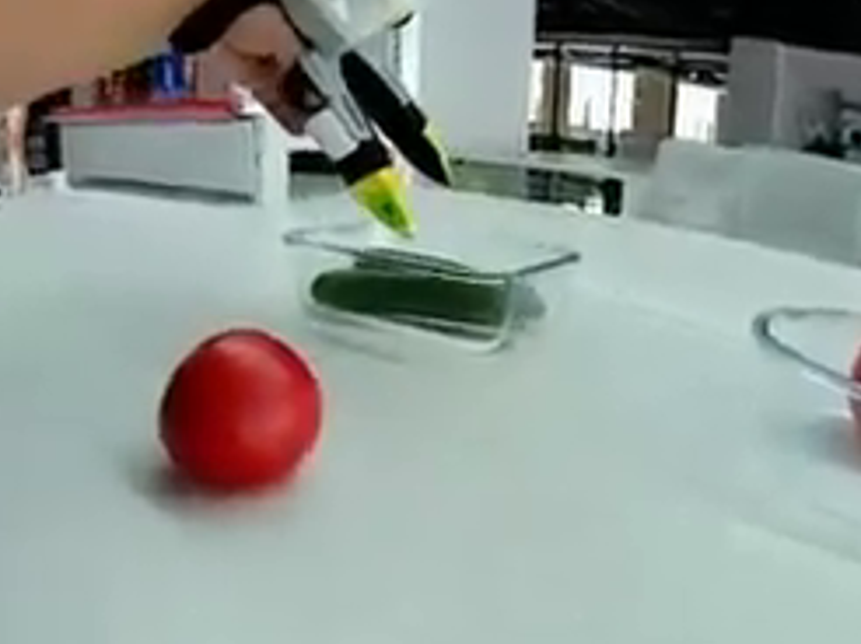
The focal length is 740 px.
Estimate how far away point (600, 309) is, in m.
0.617
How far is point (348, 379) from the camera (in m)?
0.442
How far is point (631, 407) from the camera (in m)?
0.412
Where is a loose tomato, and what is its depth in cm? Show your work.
Pixel: (239, 411)
Opposite edges: (241, 330), (241, 495)
Size in pixels = 495 - 330 = 165 px
Real size ≈ 6.9 cm
Depth = focal length · real size / size in pixels = 740 · 6.9 / 165 = 30.9 cm
